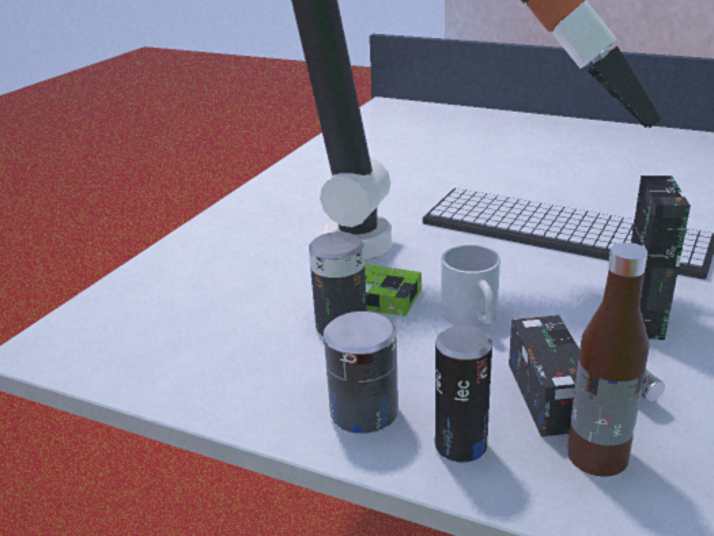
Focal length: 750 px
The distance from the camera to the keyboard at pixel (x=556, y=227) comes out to 44.8 in.
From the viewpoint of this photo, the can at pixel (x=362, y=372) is 29.0 in away.
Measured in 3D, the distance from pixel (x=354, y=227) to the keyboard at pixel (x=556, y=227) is 12.3 in.
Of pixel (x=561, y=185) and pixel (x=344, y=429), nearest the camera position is pixel (x=344, y=429).
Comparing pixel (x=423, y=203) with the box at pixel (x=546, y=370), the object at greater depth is pixel (x=423, y=203).
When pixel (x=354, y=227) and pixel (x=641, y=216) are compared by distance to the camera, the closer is pixel (x=641, y=216).
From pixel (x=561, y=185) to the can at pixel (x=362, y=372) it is 28.7 in.
